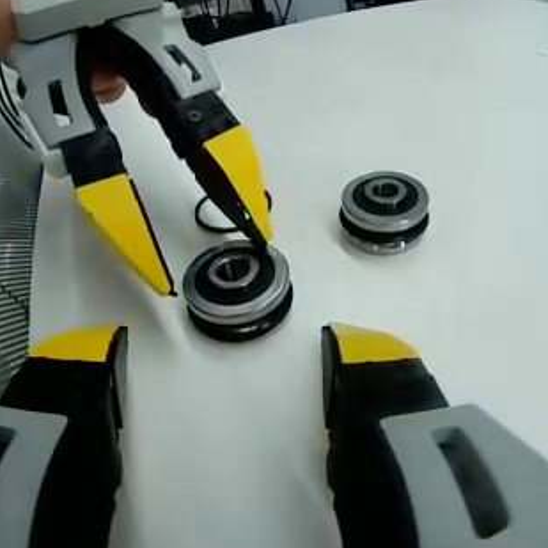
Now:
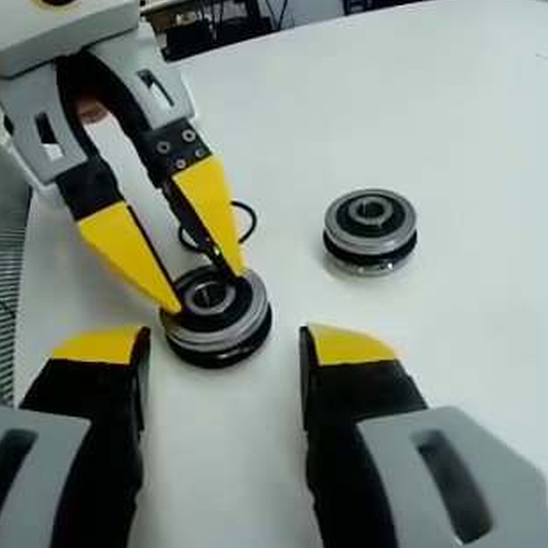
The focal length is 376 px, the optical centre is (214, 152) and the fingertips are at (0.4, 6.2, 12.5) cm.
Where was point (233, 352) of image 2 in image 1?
[254, 326]
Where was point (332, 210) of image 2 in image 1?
[349, 189]
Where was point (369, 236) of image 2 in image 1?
[384, 214]
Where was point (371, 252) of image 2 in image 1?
[386, 230]
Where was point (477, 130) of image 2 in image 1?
[484, 121]
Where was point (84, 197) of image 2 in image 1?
[86, 166]
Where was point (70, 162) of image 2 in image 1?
[77, 130]
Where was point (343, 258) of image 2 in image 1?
[358, 235]
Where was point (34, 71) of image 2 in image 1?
[56, 39]
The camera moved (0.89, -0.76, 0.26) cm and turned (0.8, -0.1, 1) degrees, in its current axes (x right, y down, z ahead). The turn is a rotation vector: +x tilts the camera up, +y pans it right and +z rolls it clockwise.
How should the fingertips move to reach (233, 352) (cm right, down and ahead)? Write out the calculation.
Same point in image 1: (254, 326)
Lens distortion: large, but it has little effect on this depth
Without the rotation = (254, 326) rotated by (-0.8, 0.1, -1) degrees = (258, 332)
Shift in x = 258 - 233 = 25 px
Pixels from centre = 258 - 214 = 44 px
Depth = (focal length * move right - pixels from centre * move ahead) / shift = (376 * 0.89 - 44 * 0.26) / 25 = (334.64 - 11.44) / 25 = 323.2 / 25 = 12.9 cm
Right of the camera ~ 0.7 cm
Down from the camera ~ 7.6 cm
From the fingertips = (right, down, depth) - fingertips = (0.7, 7.6, 12.9) - (0.4, 6.2, 12.5) = (0.3, 1.4, 0.4) cm
Would the fingertips close on that exact spot? maybe
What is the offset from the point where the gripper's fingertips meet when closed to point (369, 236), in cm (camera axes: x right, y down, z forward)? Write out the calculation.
Same point in image 1: (384, 214)
Lens distortion: too large to triangulate
Depth by eye ~ 14.6 cm
Right of the camera ~ 6.5 cm
Down from the camera ~ 3.5 cm
From the fingertips = (right, down, depth) - fingertips = (6.5, 3.5, 14.6) - (0.4, 6.2, 12.5) = (6.1, -2.7, 2.1) cm
Would the fingertips close on that exact spot? no
